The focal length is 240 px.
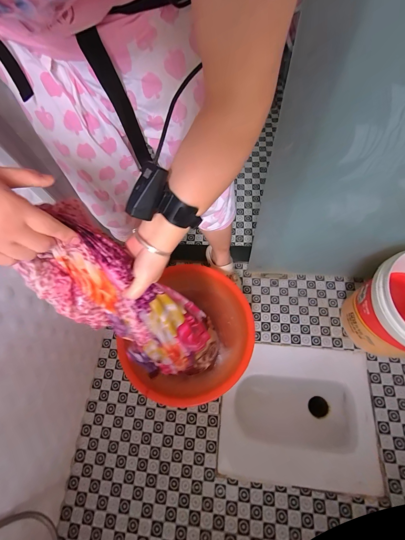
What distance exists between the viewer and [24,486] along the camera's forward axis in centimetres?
57.7

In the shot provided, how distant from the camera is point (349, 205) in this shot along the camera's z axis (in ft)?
1.747

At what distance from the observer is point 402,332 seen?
59.3cm

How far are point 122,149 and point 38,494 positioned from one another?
88.3 centimetres

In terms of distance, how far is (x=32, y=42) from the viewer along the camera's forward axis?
0.332 m

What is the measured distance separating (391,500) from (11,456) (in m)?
1.033

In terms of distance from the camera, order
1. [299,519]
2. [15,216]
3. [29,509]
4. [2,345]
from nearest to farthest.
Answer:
[15,216] → [2,345] → [29,509] → [299,519]

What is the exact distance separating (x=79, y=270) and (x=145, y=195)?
142mm

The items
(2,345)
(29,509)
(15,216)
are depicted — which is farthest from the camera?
(29,509)

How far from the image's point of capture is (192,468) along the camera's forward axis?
741mm

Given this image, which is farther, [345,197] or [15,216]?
[345,197]

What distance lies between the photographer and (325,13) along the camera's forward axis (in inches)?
10.62

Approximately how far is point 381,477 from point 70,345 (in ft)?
3.401

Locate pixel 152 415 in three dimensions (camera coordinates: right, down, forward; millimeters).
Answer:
(-170, 497, 802)

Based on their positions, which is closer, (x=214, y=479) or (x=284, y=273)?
(x=214, y=479)

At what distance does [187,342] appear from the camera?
1.862 ft

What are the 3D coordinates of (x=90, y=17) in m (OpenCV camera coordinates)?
(-0.132, -0.298, 0.278)

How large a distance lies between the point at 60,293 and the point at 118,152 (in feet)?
1.090

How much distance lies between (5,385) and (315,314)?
0.960 metres

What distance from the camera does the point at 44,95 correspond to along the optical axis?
391 millimetres

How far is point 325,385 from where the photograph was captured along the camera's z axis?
87.0cm

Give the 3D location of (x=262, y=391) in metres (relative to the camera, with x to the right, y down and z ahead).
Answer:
(0.228, 0.464, 0.900)

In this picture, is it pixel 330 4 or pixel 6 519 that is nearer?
pixel 330 4
